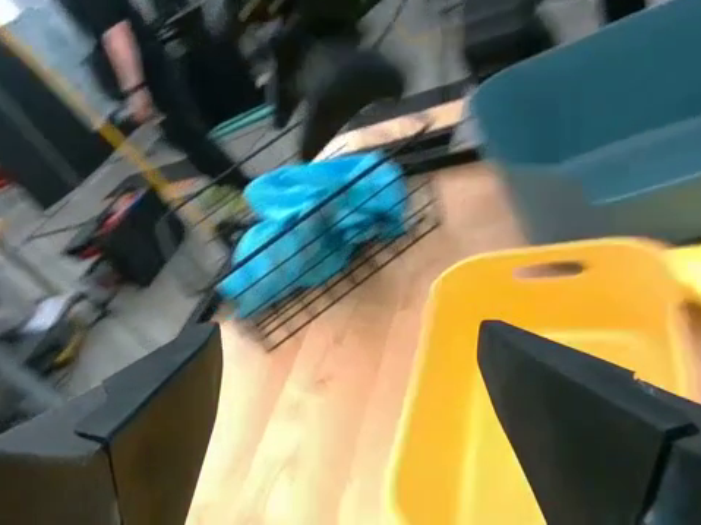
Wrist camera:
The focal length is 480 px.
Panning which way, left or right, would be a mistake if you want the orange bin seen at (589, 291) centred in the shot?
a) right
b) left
b
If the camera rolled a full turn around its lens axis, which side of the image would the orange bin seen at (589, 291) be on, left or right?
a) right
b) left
a
